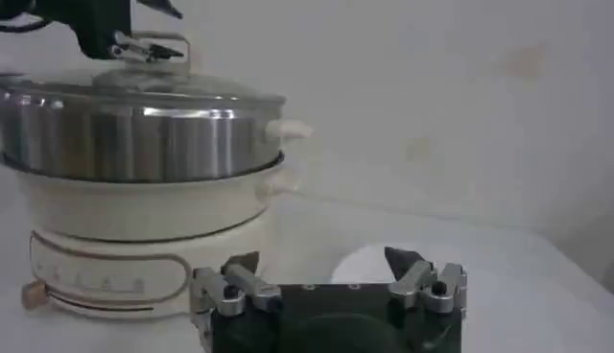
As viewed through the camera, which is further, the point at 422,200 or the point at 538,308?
the point at 422,200

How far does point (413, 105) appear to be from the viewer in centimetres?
62.8

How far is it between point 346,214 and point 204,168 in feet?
1.318

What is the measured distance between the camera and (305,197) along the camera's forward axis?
714 millimetres

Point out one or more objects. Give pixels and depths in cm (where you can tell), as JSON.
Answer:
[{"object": "flat white plate", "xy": [368, 264], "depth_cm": 43.3}, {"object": "clear glass lid", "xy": [144, 83]}, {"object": "shiny steel pot", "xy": [134, 144], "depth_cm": 25.7}]

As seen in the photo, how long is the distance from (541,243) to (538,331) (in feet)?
1.031

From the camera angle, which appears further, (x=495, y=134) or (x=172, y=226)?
(x=495, y=134)

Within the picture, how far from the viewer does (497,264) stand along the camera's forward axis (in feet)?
1.647

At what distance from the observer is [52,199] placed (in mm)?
268

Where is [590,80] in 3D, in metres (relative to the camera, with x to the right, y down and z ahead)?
(0.495, -0.181, 0.556)

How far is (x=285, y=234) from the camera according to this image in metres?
0.532

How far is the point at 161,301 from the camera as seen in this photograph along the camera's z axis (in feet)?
0.993

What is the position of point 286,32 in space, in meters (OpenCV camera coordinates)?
(-0.049, -0.304, 0.639)

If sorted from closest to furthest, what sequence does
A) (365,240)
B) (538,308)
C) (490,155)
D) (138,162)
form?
1. (138,162)
2. (538,308)
3. (365,240)
4. (490,155)

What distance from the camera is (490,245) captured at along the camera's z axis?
0.573m

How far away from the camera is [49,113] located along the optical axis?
0.246 metres

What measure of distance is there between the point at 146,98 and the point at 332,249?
0.345 meters

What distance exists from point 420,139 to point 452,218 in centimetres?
18.3
